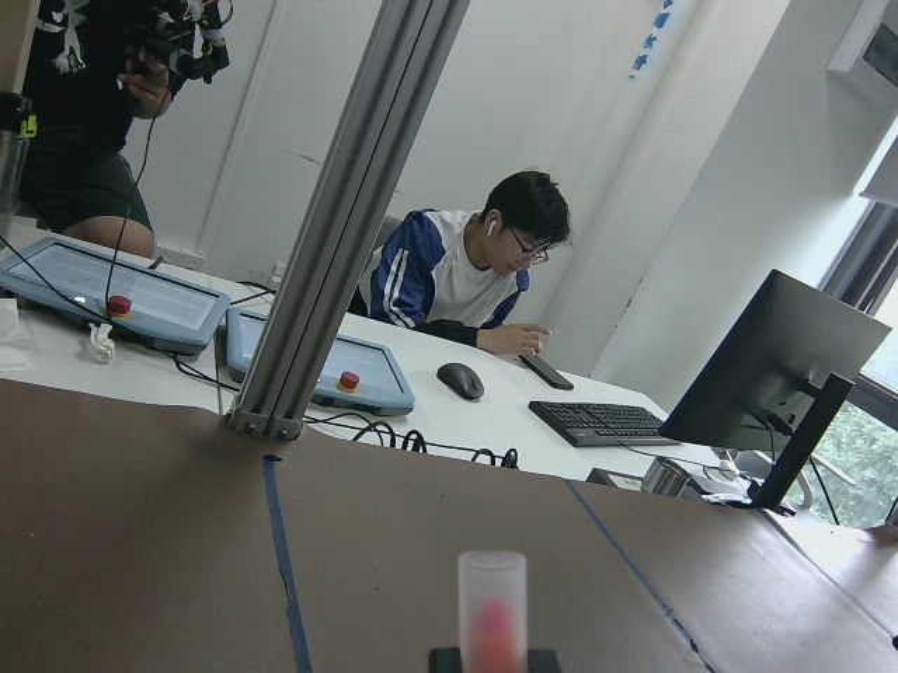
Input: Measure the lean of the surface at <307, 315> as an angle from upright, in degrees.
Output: 1
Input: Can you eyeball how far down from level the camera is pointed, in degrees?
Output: 16
